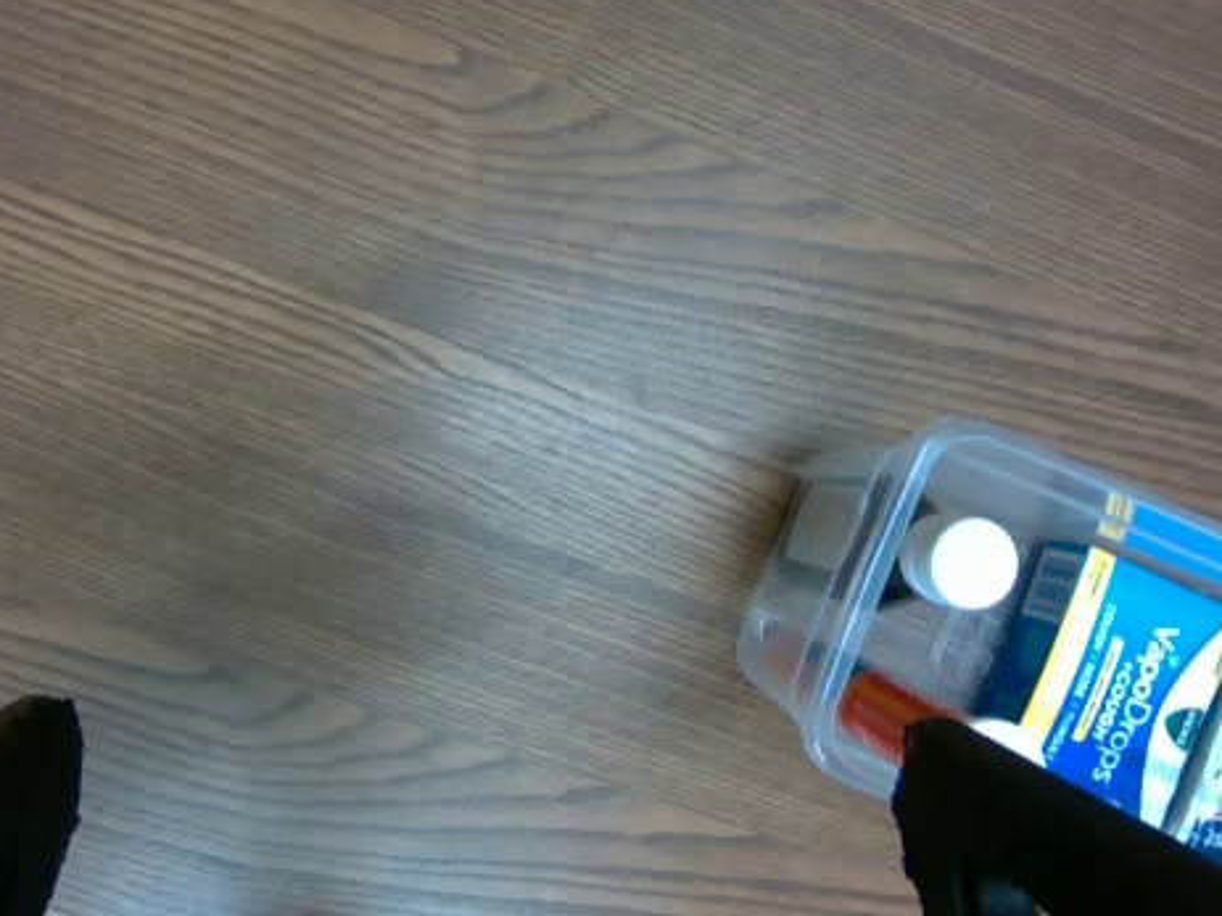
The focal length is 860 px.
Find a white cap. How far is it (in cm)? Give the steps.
Pixel: (962, 560)
Opposite edges: (956, 605), (962, 518)
Size in the image = √((962 - 956)² + (605 - 518)²) = 87 px
Actual size ≈ 2.8 cm
Distance = focal length · actual size / size in the image = 860 · 2.8 / 87 = 27.7 cm
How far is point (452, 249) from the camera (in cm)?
36.8
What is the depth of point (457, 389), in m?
0.369
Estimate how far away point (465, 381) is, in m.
0.369
